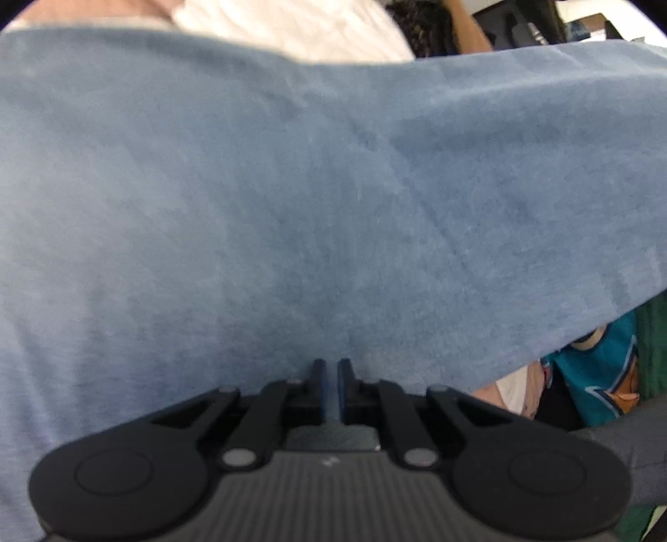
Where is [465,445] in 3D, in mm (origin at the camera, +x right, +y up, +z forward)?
(32, -36, 62)

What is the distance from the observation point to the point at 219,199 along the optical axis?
155 millimetres

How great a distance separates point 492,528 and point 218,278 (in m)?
0.149

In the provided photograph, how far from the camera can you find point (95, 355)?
0.104m

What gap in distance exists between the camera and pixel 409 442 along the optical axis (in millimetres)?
66

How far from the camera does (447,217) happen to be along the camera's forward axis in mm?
209

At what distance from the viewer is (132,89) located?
4.79 inches

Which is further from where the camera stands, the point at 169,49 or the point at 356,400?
the point at 169,49

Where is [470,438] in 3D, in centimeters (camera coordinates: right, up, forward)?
(3.4, -3.6, 6.4)

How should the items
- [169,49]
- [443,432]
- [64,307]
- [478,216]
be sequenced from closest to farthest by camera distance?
[443,432] → [64,307] → [169,49] → [478,216]

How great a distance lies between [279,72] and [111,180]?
0.153 metres

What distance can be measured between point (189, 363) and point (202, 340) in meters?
0.013

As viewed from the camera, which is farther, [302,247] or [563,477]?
[302,247]

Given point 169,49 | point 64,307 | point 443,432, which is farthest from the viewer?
point 169,49

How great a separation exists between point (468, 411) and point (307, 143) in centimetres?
18.6

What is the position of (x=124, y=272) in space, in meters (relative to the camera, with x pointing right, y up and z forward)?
(-0.094, 0.009, 0.119)

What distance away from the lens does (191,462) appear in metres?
0.055

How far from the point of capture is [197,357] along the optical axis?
13.6 cm

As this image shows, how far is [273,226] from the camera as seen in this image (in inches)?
6.77

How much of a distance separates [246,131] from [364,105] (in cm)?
10.2

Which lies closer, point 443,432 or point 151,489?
point 151,489

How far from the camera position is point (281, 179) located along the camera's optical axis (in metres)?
0.179

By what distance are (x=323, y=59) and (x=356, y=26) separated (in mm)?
145
